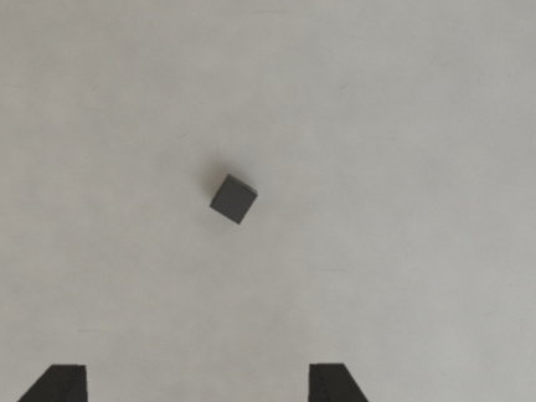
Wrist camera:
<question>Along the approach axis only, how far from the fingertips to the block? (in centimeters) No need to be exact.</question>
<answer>21 cm.</answer>
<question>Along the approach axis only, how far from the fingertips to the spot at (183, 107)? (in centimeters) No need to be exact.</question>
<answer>24 cm.</answer>
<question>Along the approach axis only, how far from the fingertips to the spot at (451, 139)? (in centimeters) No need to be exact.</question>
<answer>24 cm.</answer>
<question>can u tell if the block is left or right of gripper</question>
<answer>Right.</answer>
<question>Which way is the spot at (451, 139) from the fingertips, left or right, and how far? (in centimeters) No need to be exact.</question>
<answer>16 cm to the right.</answer>
